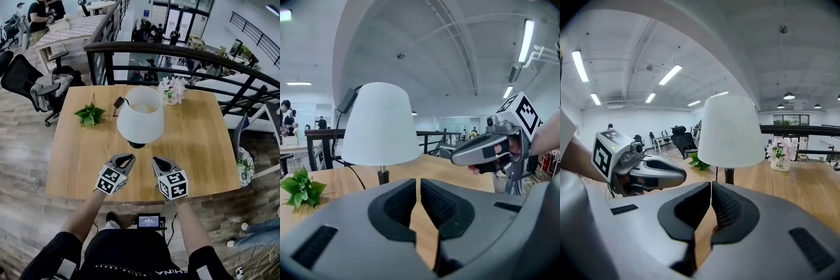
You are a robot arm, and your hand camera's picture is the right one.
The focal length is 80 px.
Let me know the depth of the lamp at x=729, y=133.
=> roughly 175 mm
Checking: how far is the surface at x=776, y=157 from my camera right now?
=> roughly 326 mm
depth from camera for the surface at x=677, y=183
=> roughly 159 mm
